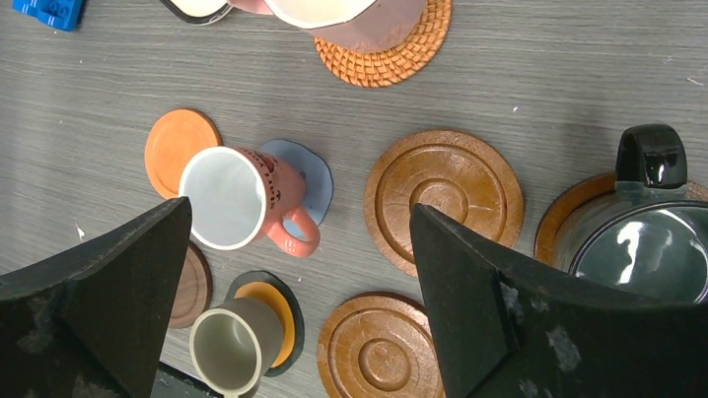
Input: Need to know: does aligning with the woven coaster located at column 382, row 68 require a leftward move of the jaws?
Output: nope
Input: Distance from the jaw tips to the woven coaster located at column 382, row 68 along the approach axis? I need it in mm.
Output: 176 millimeters
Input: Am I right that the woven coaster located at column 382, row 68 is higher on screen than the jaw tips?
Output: yep
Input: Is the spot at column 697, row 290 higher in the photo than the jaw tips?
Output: nope
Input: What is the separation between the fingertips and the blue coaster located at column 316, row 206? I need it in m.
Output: 0.200 meters
